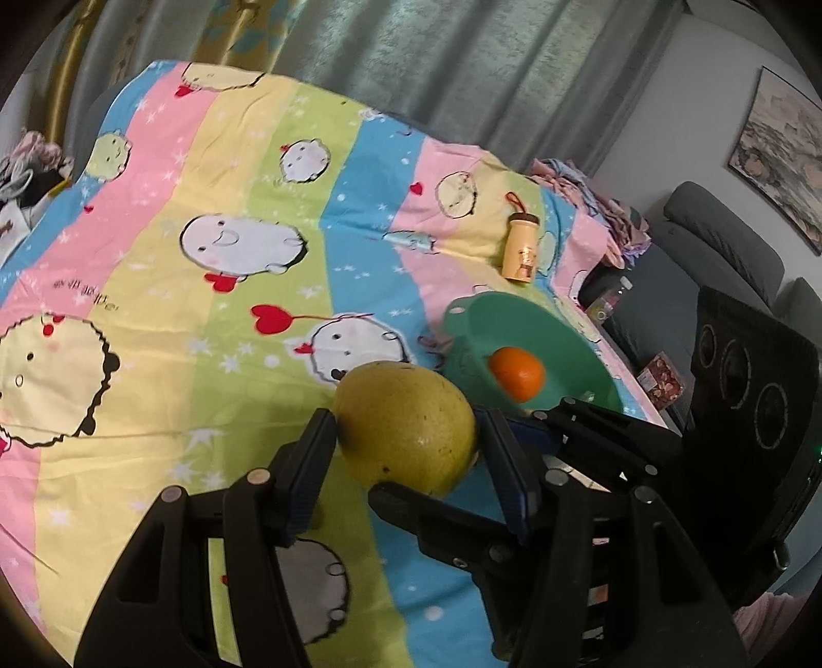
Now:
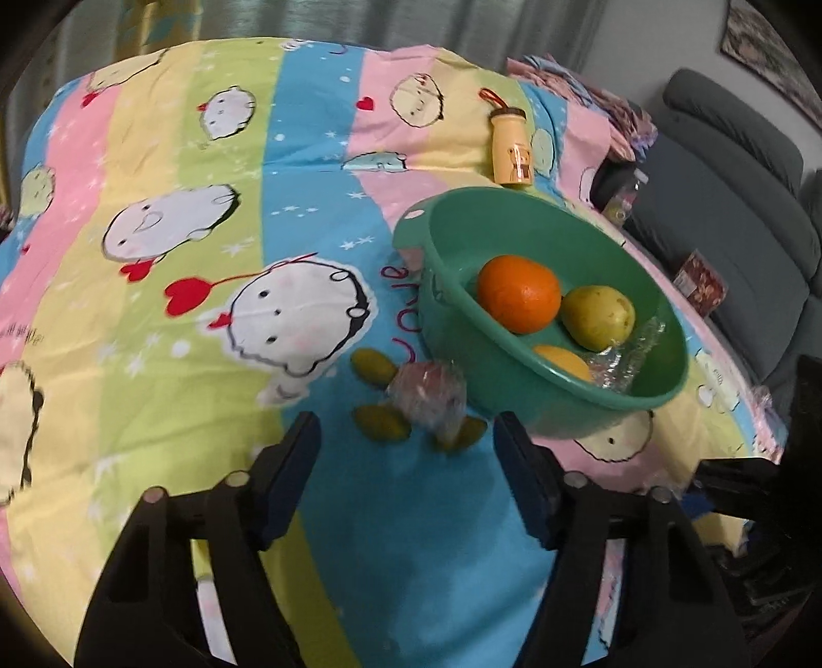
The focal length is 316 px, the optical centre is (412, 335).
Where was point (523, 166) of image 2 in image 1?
[528, 266]
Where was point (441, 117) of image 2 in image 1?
[471, 212]
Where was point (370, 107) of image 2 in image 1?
[419, 192]
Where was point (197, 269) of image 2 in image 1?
[278, 300]
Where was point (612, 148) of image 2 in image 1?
[605, 255]
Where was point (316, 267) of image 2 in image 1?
[373, 326]
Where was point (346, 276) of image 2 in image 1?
[394, 337]
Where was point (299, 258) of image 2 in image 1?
[361, 315]
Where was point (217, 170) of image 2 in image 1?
[282, 209]
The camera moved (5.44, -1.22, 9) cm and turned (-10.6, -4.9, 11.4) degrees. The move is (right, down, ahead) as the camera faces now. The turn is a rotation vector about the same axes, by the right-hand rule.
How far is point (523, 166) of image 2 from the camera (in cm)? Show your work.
In image 1: (528, 266)
Lens distortion: too large to triangulate
Depth by eye ≈ 42.9 cm
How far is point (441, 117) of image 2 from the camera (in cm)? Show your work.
In image 1: (471, 212)
Lens distortion: too large to triangulate
Depth by eye ≈ 40.7 cm
